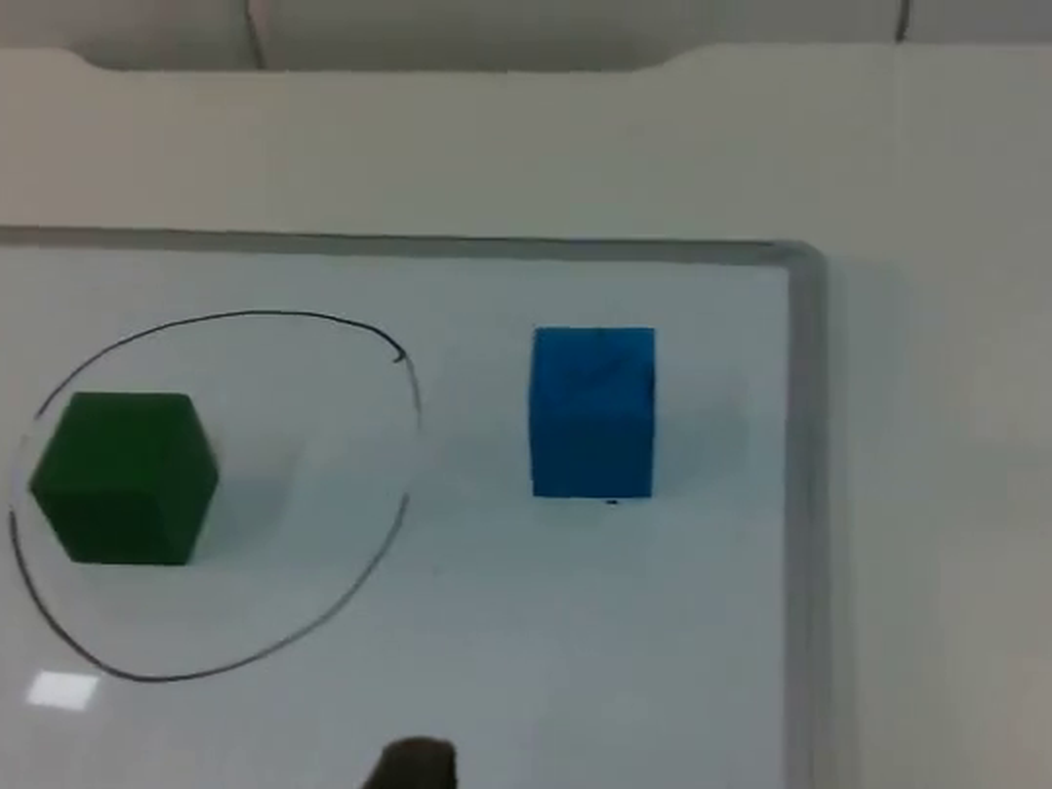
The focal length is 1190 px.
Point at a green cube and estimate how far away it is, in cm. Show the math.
Location: (123, 483)
Opposite edges: (32, 478), (217, 478)
Apparent span = 217 − 32 = 185 px
True span ≈ 7.3 cm
Distance = focal length × true span ÷ apparent span = 1190 × 7.3 ÷ 185 = 47.0 cm
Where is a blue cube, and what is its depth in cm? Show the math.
Location: (592, 381)
Opposite edges: (592, 329), (592, 497)
Apparent span = 497 − 329 = 168 px
True span ≈ 6.7 cm
Distance = focal length × true span ÷ apparent span = 1190 × 6.7 ÷ 168 = 47.5 cm
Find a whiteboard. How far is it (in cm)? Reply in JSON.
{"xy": [600, 653], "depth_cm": 43.3}
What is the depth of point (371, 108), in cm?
69.6
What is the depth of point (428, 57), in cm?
75.7
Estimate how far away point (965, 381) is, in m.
0.510
